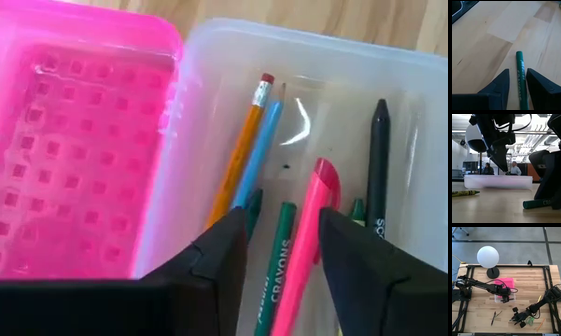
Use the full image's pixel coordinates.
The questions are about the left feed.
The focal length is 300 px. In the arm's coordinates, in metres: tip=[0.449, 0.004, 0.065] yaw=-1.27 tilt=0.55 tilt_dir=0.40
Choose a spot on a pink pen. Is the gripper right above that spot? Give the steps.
Pink pen: at (306, 237)
Going straight down, the gripper lands at: (285, 226)
Offset right in the image: about 0.011 m
Offset up in the image: about -0.006 m
Image right, in the arm's axes = (cos(yaw), sin(yaw)) = (cos(-1.27), sin(-1.27)) = (0.296, -0.955)
Image up, in the arm's axes = (-sin(yaw), cos(yaw)) = (0.955, 0.296)
Move = offset right * image right + offset up * image up = 0.011 * (0.296, -0.955) + (-0.006) * (0.955, 0.296) = (-0.002, -0.012) m
Target = tip + move = (0.449, 0.004) + (-0.002, -0.012) = (0.447, -0.008) m
Length of the move = sqrt((-0.002)^2 + (-0.012)^2) = 0.012 m
Lined up (within 0.02 m)? 0.012 < 0.02, so yes
